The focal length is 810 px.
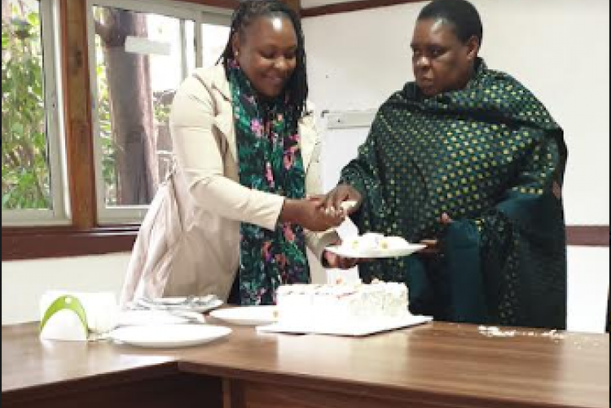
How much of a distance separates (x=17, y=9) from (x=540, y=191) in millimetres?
1071

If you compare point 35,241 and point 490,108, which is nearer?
point 490,108

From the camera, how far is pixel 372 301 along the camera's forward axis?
1367 millimetres

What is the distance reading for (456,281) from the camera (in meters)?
1.63

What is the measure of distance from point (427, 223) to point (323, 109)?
1.89 metres

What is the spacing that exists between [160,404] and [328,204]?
2.04 feet

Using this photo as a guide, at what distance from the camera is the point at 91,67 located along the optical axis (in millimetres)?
2896

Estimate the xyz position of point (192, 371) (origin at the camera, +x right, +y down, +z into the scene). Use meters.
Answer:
(-0.16, 0.24, 1.16)

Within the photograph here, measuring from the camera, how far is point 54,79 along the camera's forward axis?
2770mm

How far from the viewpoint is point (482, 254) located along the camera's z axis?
5.39 ft

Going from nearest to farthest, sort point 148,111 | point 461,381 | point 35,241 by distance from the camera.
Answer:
point 461,381 → point 35,241 → point 148,111

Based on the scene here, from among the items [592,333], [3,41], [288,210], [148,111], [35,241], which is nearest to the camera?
[3,41]

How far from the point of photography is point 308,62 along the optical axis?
3605mm

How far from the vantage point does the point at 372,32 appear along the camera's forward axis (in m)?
3.44

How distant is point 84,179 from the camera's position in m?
2.81

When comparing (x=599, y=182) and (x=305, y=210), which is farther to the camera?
(x=599, y=182)

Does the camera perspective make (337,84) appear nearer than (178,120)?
No

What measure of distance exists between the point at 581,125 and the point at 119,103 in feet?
5.59

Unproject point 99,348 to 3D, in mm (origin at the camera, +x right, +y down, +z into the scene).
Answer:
(-329, 230, 1286)

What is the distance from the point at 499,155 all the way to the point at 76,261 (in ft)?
5.26

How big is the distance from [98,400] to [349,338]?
0.40 metres

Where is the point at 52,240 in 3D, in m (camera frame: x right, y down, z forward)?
(-0.83, 0.12, 2.66)

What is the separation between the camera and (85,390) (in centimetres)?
108
